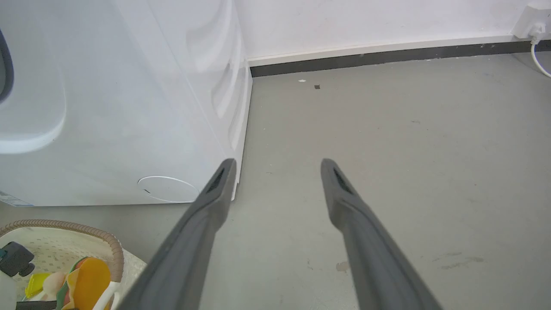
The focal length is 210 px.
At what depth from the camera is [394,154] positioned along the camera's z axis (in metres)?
0.50

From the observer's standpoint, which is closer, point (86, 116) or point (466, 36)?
point (86, 116)

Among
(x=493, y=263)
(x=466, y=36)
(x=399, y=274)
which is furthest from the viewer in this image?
(x=466, y=36)

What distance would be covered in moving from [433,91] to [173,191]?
0.74 m

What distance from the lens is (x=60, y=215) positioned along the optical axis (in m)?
0.52

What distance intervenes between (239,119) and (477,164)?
1.837 ft

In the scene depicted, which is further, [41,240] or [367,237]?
[41,240]

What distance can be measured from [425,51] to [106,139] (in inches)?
35.20

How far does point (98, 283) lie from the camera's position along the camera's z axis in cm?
35.5

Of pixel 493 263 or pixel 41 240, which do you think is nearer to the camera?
pixel 493 263

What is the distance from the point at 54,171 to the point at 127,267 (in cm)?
24.3

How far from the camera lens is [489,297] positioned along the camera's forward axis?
30.9cm

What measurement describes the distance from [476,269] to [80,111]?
2.084ft

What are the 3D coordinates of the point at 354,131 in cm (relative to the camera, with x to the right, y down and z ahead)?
(21.5, -5.8, 56.2)

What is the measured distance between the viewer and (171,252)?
62 mm

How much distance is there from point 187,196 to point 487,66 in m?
0.97

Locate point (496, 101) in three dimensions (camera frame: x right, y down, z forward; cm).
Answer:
(61.9, -14.5, 55.5)

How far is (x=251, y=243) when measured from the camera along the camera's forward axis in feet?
1.38

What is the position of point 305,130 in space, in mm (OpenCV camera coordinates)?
(90, -64, 589)

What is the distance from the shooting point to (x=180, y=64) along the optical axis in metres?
0.26

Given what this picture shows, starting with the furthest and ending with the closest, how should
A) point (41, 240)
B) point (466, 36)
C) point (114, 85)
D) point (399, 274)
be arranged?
point (466, 36) > point (41, 240) > point (114, 85) > point (399, 274)

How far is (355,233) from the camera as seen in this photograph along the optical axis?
74 millimetres

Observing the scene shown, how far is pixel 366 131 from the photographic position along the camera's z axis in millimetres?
556
